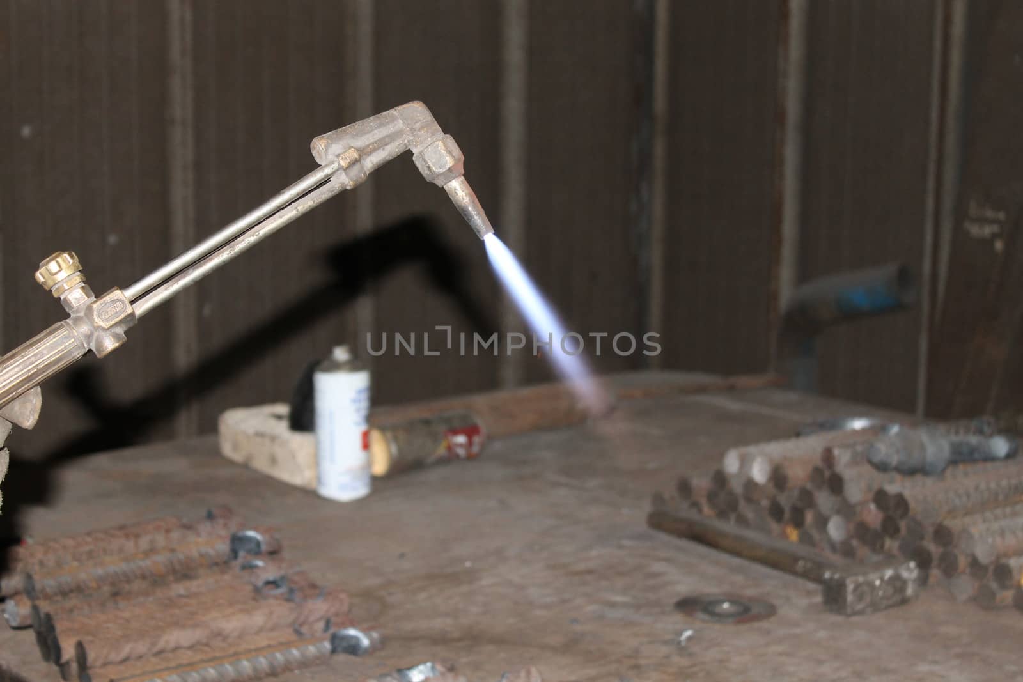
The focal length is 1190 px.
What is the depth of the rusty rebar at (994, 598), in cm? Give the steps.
Opposite edges: (975, 593), (1013, 603)
Actual size ≈ 8.6 cm
Size in the image = √((1013 − 975)² + (603 − 593)²) = 39 px
Distance from the camera = focal length × actual size ÷ size in the image = 1190 × 8.6 ÷ 39 = 262.4 cm
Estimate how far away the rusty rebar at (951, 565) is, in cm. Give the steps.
Opposite edges: (937, 563), (970, 563)
Actual size ≈ 7.5 cm
Size in the image = 970 − 937 = 33 px
Distance from the camera = focal length × actual size ÷ size in the image = 1190 × 7.5 ÷ 33 = 270.5 cm
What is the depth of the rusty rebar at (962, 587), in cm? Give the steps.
Opposite edges: (947, 587), (977, 587)
Actual size ≈ 6.8 cm
Size in the image = 977 − 947 = 30 px
Distance from the camera = focal length × actual size ÷ size in the image = 1190 × 6.8 ÷ 30 = 269.7 cm
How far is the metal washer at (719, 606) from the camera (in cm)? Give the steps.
Opposite edges: (673, 605), (777, 611)
Actual size ≈ 22.5 cm
Size in the image = √((777 − 673)² + (611 − 605)²) = 104 px
Distance from the camera = focal length × actual size ÷ size in the image = 1190 × 22.5 ÷ 104 = 257.5 cm
